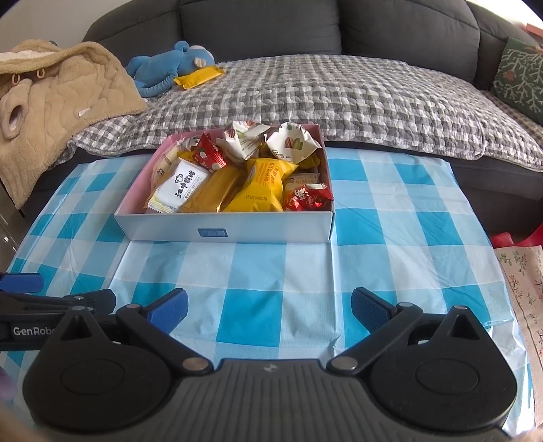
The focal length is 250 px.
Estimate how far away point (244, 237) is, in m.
0.268
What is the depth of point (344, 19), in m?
0.629
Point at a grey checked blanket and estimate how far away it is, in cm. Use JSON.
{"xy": [391, 103], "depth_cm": 37.5}
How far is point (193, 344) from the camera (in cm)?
20.3
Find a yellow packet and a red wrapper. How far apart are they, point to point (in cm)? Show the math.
Yellow packet: at (199, 77), depth ≈ 55.2 cm
Red wrapper: at (310, 197), depth ≈ 25.3 cm
Gap in the image plane ≈ 42.8 cm
Depth gap = 55.2 − 25.3 = 29.9 cm
Straight-line distance = √(gap in the image plane² + depth gap²) = √(42.8² + 29.9²) = 52.2 cm
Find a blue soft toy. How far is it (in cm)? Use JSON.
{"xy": [153, 74], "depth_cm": 59.6}
